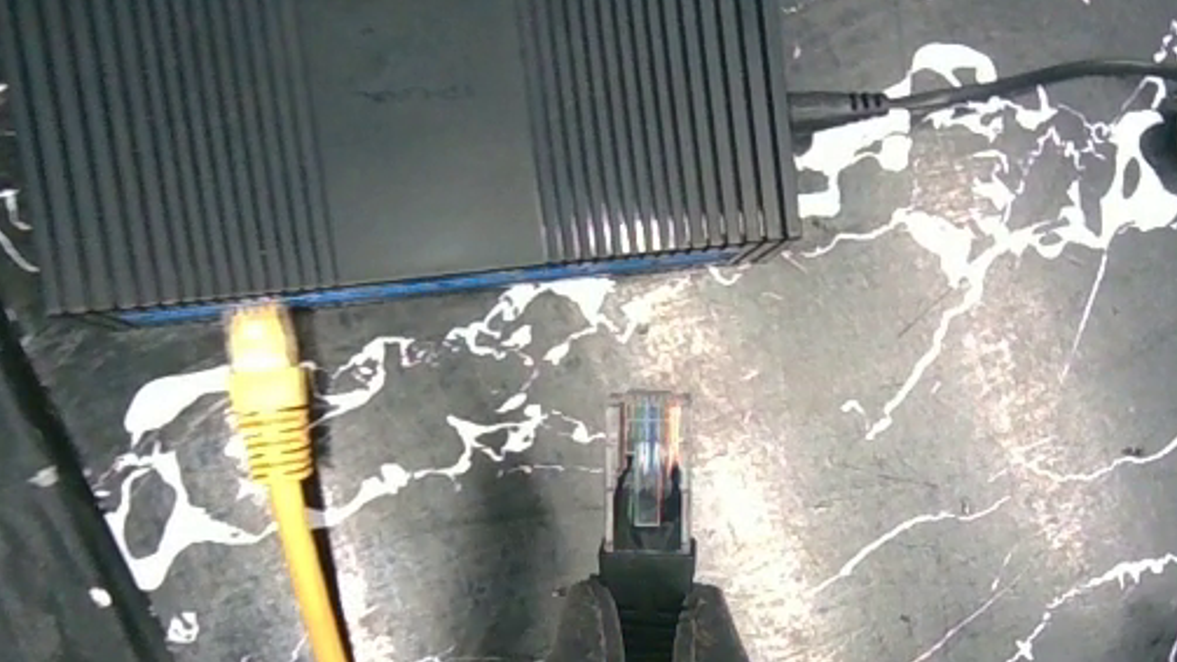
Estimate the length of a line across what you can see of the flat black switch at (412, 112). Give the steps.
True size: about 13.9 cm
Opposite edges: (16, 133), (787, 93)
Size in pixels = sqrt((787 - 16)^2 + (133 - 93)^2) = 772 px
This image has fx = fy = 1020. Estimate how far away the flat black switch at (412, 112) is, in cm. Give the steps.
Depth = focal length * true size / size in pixels = 1020 * 13.9 / 772 = 18.4 cm
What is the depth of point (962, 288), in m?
0.234
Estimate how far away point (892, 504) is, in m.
0.234
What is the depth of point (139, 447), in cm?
20.6
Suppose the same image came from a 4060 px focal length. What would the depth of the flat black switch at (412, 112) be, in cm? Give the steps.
Depth = focal length * true size / size in pixels = 4060 * 13.9 / 772 = 73.1 cm
